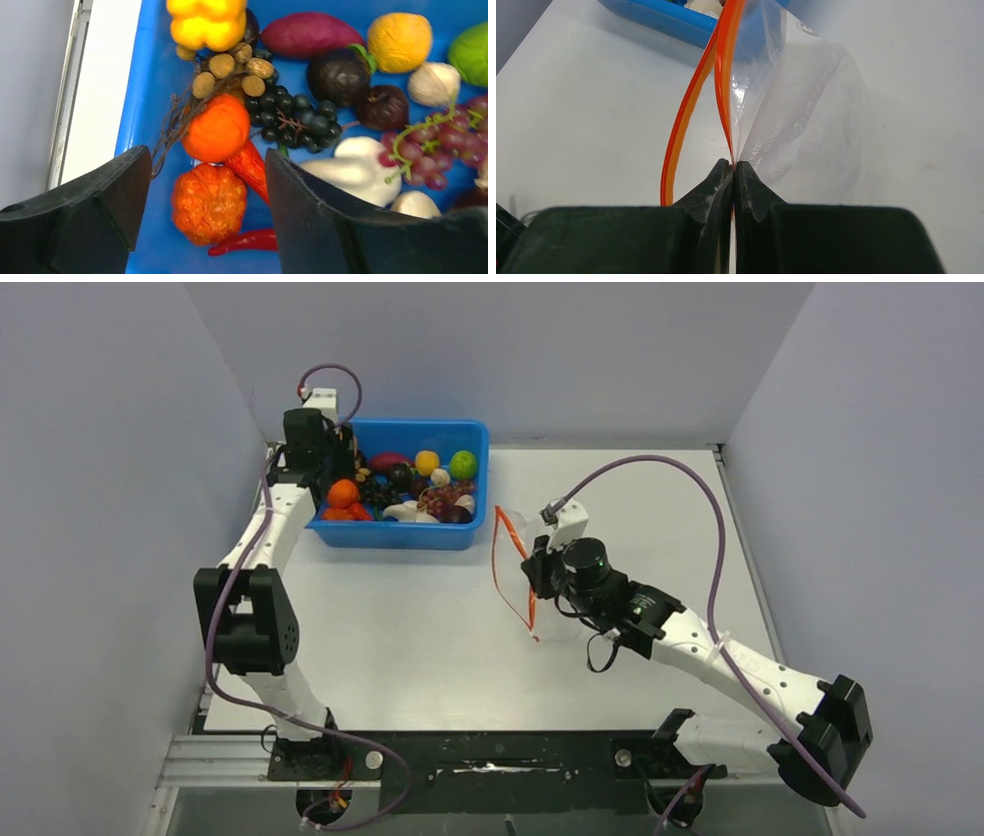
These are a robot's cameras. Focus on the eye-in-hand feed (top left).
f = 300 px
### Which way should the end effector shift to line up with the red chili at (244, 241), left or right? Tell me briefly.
Right, judging by the image.

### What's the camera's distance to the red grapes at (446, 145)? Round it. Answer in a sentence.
It's roughly 11 inches from the lens.

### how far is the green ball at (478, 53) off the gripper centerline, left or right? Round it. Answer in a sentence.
I'd say 10 inches to the right.

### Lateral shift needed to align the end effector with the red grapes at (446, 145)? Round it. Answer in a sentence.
I'd say 9 inches to the right.

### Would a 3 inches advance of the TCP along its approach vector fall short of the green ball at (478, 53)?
Yes.

